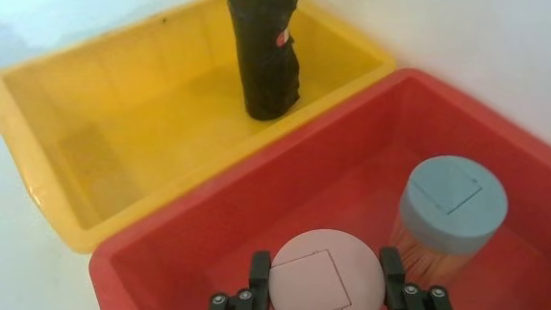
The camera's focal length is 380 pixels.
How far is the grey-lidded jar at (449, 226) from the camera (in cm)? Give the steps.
Real size ~ 4.4 cm
Edges: (407, 184), (475, 253)
Apparent size = sqrt((475 - 407)**2 + (253 - 184)**2) = 97 px
Distance from the camera = focal length * real size / apparent size = 380 * 4.4 / 97 = 17.2 cm
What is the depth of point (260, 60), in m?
0.261
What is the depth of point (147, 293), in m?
0.202
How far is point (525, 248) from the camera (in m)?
0.241
